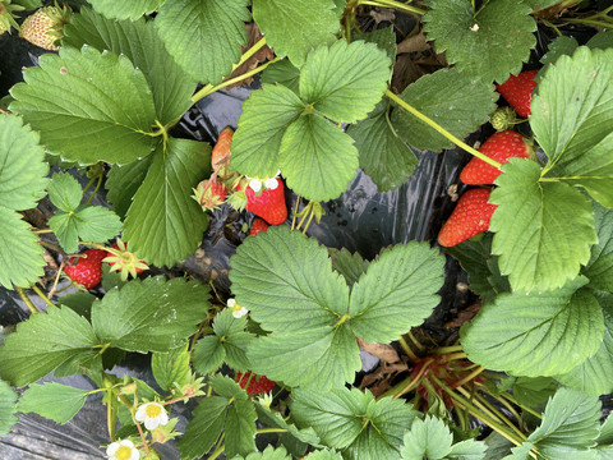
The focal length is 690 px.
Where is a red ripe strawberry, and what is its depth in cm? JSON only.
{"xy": [497, 153], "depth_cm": 36.3}
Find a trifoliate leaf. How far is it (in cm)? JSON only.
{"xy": [88, 106], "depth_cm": 32.1}
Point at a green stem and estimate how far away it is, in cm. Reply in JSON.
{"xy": [441, 129], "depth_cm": 31.9}
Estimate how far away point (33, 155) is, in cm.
31.2
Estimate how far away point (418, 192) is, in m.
0.40
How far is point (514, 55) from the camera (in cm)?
31.1
